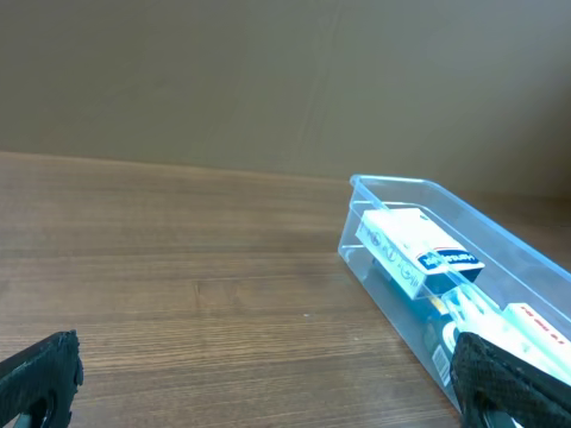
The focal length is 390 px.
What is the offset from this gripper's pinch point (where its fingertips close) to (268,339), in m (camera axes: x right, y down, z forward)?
(-0.010, 0.076, 0.241)

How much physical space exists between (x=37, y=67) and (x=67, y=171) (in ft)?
0.45

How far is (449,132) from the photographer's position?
2.347ft

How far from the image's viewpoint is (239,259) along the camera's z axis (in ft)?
1.40

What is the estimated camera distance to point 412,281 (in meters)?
0.37

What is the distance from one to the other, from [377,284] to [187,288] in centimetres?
19.6

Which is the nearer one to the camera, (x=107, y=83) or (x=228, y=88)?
(x=107, y=83)

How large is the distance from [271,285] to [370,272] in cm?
10.9

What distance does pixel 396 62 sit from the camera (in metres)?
0.61

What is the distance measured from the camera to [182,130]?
57.4 centimetres

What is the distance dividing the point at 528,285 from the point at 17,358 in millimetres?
405

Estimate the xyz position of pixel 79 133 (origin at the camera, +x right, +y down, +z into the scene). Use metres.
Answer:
(-0.293, -0.114, 0.533)

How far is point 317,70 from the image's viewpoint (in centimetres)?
58.4

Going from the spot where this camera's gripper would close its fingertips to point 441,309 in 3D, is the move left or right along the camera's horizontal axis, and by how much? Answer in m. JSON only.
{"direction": "right", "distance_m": 0.141}

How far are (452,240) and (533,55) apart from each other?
47.2 cm

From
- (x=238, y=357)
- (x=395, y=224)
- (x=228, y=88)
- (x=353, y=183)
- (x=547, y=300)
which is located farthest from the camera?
(x=228, y=88)

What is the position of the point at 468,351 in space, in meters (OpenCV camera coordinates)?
(0.042, 0.031, 0.090)

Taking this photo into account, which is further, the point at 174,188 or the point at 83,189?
the point at 174,188

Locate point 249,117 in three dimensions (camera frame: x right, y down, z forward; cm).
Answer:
(-5.6, -14.9, 59.3)

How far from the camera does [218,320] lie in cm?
34.3

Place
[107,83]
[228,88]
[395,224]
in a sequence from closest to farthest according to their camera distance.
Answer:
1. [395,224]
2. [107,83]
3. [228,88]

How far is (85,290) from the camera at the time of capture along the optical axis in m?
0.34

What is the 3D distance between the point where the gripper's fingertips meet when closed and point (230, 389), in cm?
21.6

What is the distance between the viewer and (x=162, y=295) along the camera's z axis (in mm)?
353

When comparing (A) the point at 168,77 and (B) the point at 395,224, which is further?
(A) the point at 168,77

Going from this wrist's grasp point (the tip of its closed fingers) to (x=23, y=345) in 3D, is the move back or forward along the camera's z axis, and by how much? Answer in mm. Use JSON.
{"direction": "forward", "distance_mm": 180}

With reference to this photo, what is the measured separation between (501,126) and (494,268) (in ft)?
1.48
